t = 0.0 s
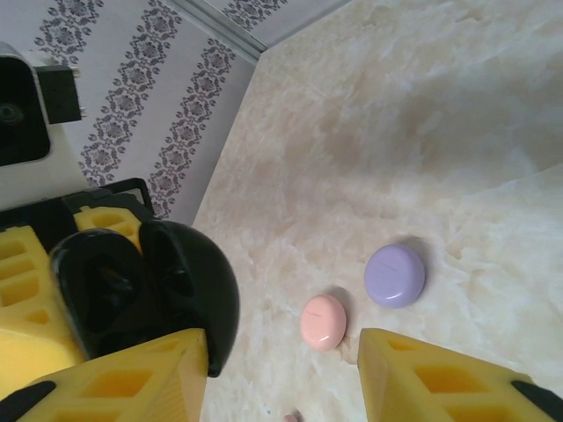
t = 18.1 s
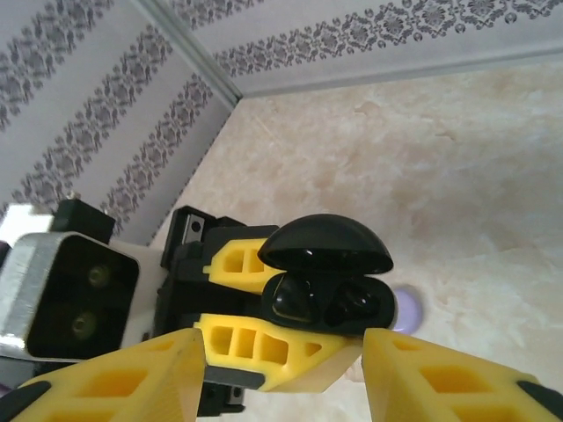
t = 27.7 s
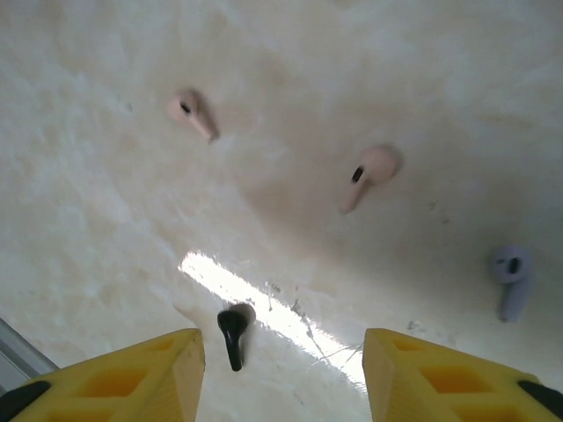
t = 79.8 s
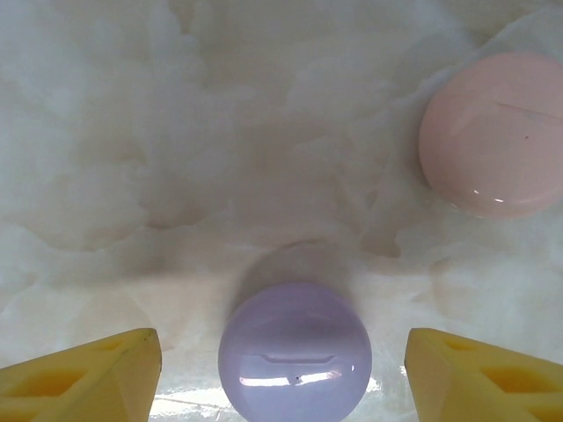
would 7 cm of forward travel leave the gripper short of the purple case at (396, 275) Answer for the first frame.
Yes.
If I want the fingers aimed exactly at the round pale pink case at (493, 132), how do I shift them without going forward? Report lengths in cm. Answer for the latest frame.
Just 6.0 cm to the right and 5.1 cm up.
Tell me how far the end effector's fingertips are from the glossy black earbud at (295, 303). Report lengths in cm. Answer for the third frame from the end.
I'd put it at 2.7 cm.
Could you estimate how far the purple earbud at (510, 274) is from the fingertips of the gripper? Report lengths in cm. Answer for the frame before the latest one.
About 9.6 cm from the purple earbud at (510, 274).
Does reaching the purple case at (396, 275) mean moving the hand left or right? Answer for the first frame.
My answer: right.
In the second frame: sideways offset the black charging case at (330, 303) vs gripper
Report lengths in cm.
Maybe 1.7 cm to the right.
